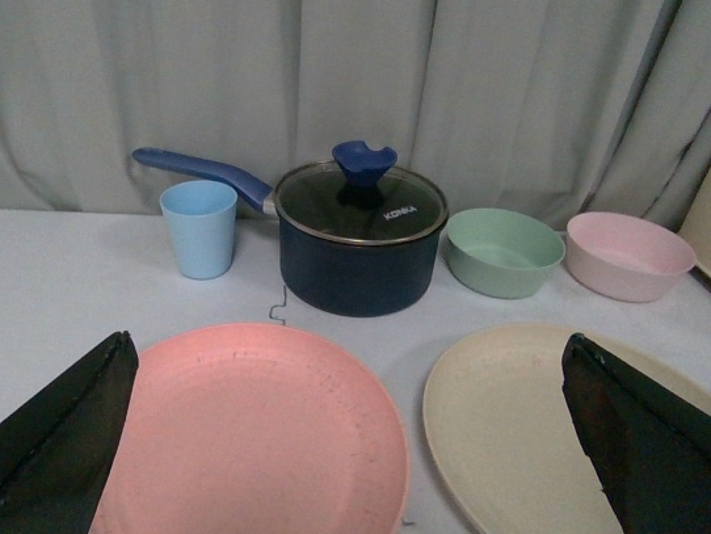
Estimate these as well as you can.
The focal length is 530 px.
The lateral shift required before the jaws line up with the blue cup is 4.0 inches to the left.
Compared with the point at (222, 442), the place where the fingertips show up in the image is higher.
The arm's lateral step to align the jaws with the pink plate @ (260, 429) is 1.2 inches to the left.
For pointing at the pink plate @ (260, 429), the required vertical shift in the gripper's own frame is down.
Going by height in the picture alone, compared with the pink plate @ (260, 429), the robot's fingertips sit higher.
